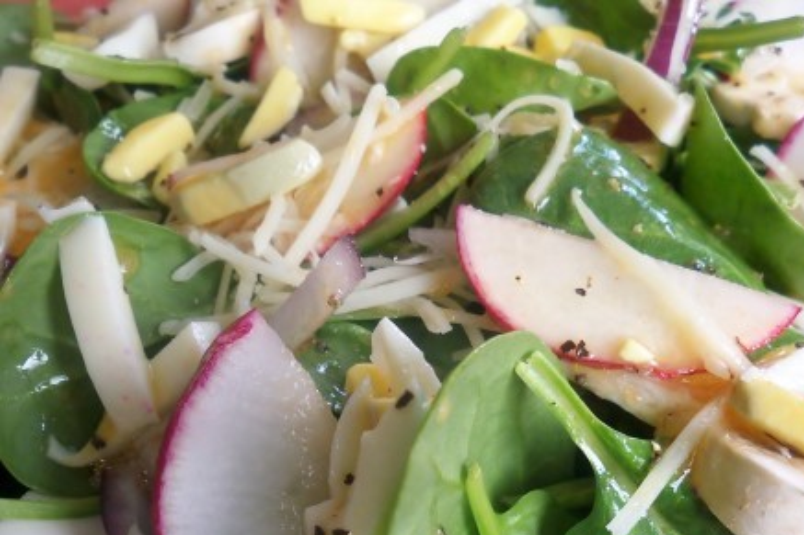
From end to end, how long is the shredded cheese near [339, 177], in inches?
1.1 inches.

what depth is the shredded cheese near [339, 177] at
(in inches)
9.0 inches.

